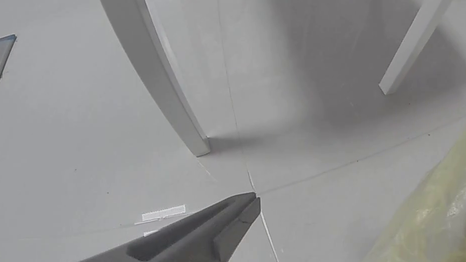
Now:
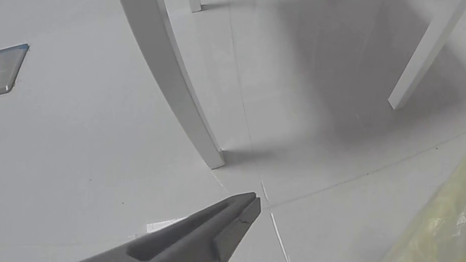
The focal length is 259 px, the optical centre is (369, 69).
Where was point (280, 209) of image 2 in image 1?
[268, 197]
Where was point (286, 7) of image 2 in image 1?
out of view
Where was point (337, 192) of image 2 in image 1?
[326, 180]
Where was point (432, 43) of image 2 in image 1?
[424, 25]
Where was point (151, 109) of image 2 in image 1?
[136, 96]
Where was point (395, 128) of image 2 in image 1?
[386, 113]
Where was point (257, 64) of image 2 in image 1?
[245, 49]
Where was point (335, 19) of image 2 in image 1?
[326, 3]
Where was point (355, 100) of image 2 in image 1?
[345, 85]
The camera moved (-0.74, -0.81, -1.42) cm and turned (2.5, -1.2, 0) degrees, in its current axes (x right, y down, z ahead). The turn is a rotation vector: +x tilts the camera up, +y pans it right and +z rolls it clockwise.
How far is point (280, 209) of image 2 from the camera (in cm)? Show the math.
Match in image 1: (268, 197)
Lens distortion: too large to triangulate
Depth by eye ~ 32.8 cm
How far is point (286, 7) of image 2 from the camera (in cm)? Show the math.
Match in image 1: out of view, so can't triangulate
Depth by eye ~ 60.7 cm
